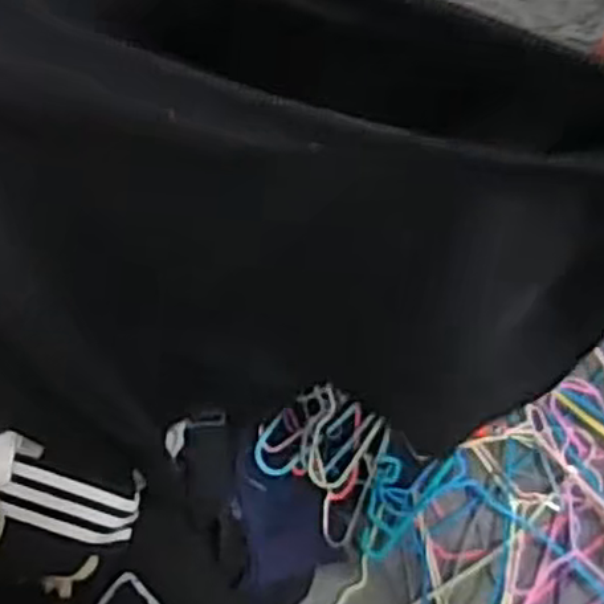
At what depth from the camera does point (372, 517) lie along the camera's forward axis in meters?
1.057

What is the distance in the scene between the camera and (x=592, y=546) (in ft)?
3.554

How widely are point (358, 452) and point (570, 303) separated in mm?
649

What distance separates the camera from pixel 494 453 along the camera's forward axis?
112.5 centimetres

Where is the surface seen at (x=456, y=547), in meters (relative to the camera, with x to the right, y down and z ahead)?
(0.175, 0.285, 1.082)

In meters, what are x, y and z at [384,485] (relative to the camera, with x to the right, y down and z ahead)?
(0.093, 0.213, 1.067)

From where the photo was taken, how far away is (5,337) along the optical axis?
1.475ft

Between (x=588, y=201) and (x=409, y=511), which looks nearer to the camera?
(x=588, y=201)

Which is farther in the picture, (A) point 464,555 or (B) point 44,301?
(A) point 464,555

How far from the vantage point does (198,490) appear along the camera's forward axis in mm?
982

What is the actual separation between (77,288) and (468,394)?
0.214 meters

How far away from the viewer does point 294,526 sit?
3.412ft

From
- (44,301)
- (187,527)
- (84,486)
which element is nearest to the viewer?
(44,301)

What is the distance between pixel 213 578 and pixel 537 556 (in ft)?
1.241

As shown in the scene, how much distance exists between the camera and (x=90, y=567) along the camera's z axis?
0.987m

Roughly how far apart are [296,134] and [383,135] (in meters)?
0.032

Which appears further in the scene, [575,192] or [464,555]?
[464,555]

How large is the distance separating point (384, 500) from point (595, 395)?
304 millimetres

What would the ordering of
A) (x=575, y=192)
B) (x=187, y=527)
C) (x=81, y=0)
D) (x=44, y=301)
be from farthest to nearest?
(x=187, y=527), (x=44, y=301), (x=575, y=192), (x=81, y=0)

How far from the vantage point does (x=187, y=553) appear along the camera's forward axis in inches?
38.51

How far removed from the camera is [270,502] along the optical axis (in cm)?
102.8

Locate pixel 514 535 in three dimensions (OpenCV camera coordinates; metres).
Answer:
(0.243, 0.271, 1.092)

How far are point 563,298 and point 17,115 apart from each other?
263 mm
